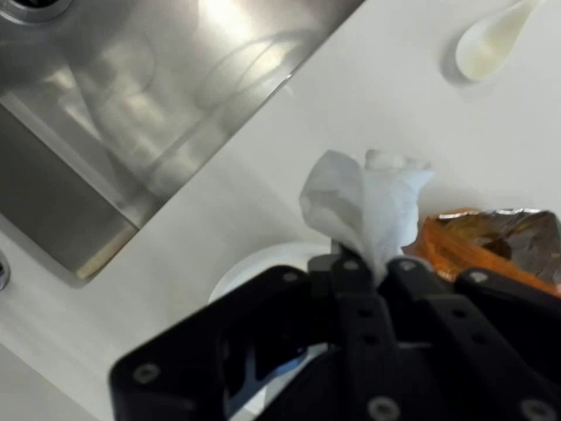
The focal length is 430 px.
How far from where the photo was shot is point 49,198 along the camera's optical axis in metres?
0.469

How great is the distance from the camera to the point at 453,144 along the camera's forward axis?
0.328 m

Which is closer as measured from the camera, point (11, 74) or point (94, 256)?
point (94, 256)

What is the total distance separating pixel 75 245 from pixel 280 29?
31.4cm

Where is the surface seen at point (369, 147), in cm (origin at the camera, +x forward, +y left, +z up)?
(33.2, -6.8, 4.9)

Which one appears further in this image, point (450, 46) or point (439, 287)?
point (450, 46)

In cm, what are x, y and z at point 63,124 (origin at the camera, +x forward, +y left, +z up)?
(50.8, 25.9, 10.2)

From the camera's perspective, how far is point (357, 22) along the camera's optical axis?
0.307 metres

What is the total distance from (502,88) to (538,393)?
294 mm

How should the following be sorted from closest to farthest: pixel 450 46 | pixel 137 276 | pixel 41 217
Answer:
pixel 450 46 < pixel 137 276 < pixel 41 217

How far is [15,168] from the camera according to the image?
0.472m

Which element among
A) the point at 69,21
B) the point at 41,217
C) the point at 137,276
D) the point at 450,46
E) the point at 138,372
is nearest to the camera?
the point at 138,372

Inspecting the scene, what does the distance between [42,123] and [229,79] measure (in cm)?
23.1

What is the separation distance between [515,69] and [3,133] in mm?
526

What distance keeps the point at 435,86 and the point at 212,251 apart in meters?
0.217

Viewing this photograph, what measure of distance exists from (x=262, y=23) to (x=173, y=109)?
13.9 cm

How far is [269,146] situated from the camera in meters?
0.335

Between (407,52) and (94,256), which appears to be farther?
(94,256)

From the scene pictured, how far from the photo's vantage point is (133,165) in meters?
0.518

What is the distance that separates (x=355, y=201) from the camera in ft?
0.468

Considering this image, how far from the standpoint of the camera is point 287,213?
0.350 m

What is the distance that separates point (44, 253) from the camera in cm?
38.6

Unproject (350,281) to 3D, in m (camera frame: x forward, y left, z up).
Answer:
(0.123, -0.020, -0.020)
